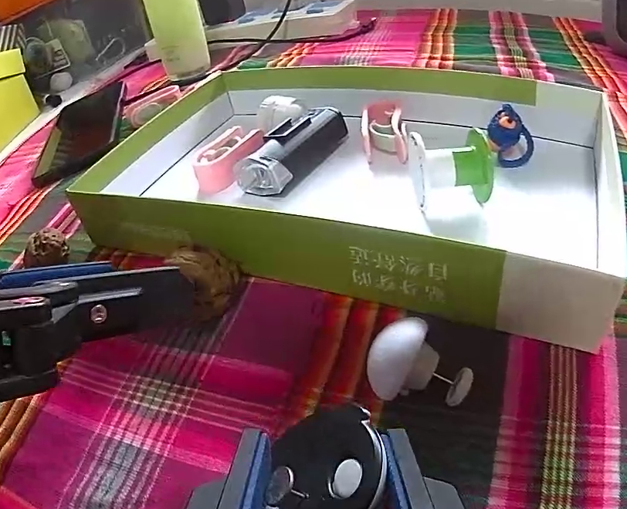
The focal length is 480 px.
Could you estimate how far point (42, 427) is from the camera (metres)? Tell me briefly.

The z-distance from the camera to point (42, 427) is 0.155 metres.

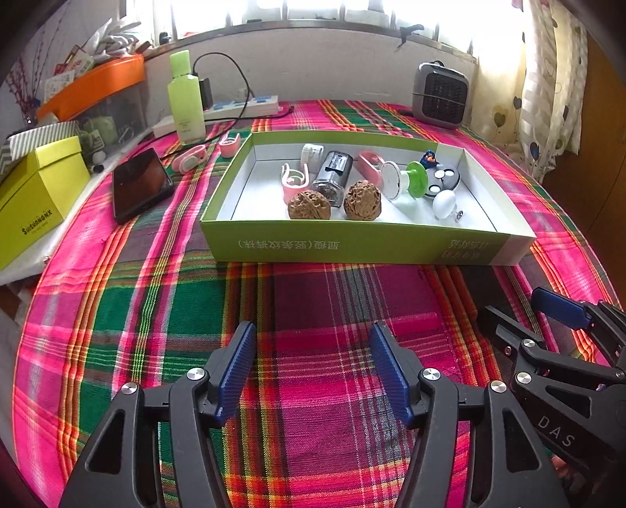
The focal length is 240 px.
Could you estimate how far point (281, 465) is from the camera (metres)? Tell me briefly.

The z-distance from the camera to point (281, 465) is 0.081 metres.

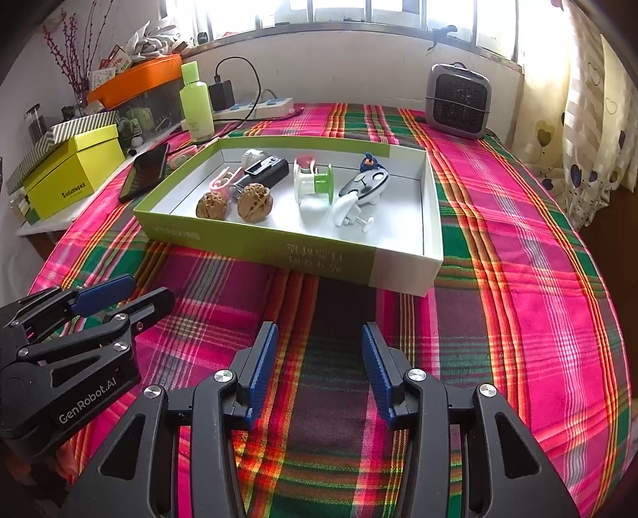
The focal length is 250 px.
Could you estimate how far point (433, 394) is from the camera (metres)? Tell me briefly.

The z-distance from the camera to point (433, 394) is 0.066 metres.

